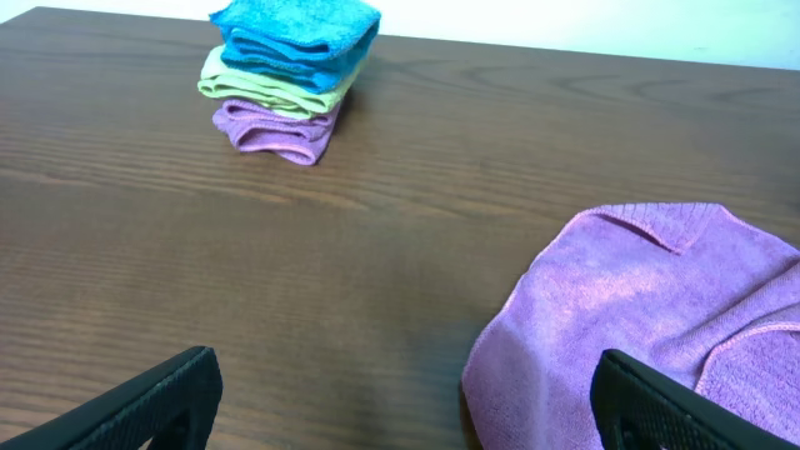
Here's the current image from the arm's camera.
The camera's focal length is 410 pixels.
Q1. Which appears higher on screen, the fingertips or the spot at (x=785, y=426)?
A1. The fingertips

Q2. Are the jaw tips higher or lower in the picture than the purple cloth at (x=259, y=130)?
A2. Lower

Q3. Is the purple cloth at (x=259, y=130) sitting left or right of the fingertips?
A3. Left

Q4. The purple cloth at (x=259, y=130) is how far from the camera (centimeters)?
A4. 35.2 cm

